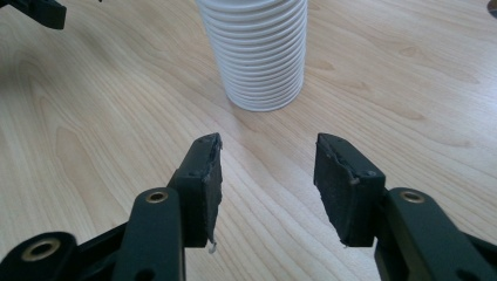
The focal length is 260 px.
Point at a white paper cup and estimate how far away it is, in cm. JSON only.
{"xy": [256, 28], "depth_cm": 15.1}
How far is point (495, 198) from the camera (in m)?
0.159
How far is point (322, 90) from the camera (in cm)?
22.1
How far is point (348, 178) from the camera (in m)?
0.073
